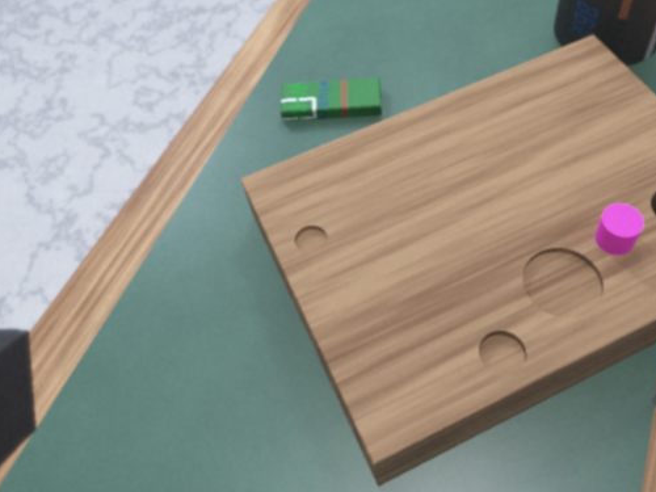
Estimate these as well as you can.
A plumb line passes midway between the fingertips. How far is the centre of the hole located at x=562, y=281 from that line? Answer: approximately 13.1 cm
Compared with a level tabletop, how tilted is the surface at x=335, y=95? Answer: approximately 0°
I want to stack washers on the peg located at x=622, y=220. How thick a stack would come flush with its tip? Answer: approximately 1.6 cm
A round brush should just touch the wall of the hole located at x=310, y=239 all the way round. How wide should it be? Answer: approximately 1.6 cm
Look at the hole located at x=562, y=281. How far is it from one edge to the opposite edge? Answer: approximately 3.5 cm
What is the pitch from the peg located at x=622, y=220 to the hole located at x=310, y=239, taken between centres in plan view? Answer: approximately 14.0 cm
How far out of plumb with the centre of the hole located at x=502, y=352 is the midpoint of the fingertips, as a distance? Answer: approximately 8.7 cm
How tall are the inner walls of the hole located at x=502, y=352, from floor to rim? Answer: approximately 0.5 cm
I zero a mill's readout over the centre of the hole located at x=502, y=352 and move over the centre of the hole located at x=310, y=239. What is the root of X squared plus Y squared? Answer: approximately 10.2 cm
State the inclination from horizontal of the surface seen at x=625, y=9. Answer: approximately 90°
